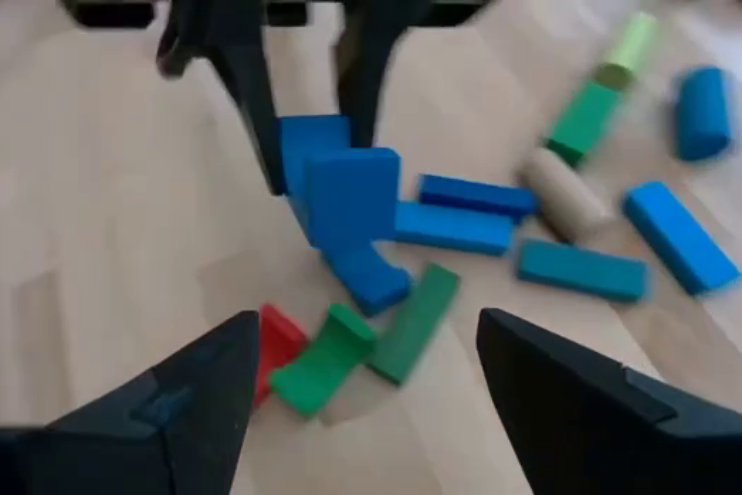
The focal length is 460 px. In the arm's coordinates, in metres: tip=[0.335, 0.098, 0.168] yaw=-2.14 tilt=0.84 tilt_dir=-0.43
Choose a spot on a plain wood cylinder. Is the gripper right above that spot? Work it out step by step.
Plain wood cylinder: pixel (561, 192)
Going straight down, the gripper lands at: (391, 420)
Offset right in the picture ≈ 0.115 m
Offset up in the picture ≈ 0.132 m
Picture right, in the arm's axes = (cos(yaw), sin(yaw)) = (cos(-2.14), sin(-2.14)) = (-0.539, -0.842)
Picture up, in the arm's axes = (-sin(yaw), cos(yaw)) = (0.842, -0.539)
Move = offset right × picture right + offset up × picture up = 0.115 × (-0.539, -0.842) + 0.132 × (0.842, -0.539) = (0.049, -0.168) m
New position = tip + move = (0.335, 0.098) + (0.049, -0.168) = (0.384, -0.070) m
Distance to move = √(0.049² + (-0.168)²) = 0.175 m
Lined up (within 0.02 m)? 0.175 ≥ 0.02, so no
